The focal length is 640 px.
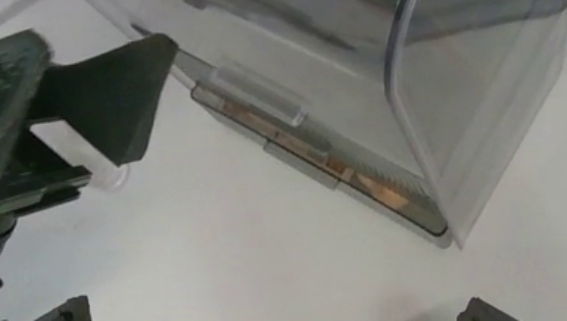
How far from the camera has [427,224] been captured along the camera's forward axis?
0.471m

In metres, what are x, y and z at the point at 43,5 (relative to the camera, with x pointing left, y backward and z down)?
(0.262, -0.714, -0.168)

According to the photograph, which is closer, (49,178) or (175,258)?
(49,178)

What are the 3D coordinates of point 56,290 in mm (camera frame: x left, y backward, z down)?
(215, -591, 124)

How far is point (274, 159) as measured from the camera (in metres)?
0.557

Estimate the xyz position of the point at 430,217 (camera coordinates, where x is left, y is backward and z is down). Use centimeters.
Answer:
(-10.9, -46.9, 4.3)

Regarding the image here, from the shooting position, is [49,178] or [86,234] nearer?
[49,178]

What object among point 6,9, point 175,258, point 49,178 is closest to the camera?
point 49,178

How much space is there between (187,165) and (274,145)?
3.58 inches

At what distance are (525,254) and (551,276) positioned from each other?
24mm

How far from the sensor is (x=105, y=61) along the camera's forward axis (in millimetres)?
351

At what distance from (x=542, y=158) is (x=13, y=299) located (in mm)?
494

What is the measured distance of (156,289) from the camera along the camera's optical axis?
556mm

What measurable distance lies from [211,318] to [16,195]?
274mm

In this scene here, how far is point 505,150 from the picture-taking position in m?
0.445

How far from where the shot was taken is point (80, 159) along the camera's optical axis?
36.9cm

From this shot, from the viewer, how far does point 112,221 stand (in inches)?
23.38

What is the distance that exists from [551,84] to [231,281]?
296 mm

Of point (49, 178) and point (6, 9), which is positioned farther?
point (6, 9)

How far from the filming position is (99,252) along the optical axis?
1.929 feet

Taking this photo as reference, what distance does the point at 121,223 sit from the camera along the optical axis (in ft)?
1.934

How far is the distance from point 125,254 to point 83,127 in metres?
0.239

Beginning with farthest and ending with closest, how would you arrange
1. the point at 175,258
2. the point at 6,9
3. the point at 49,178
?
1. the point at 6,9
2. the point at 175,258
3. the point at 49,178
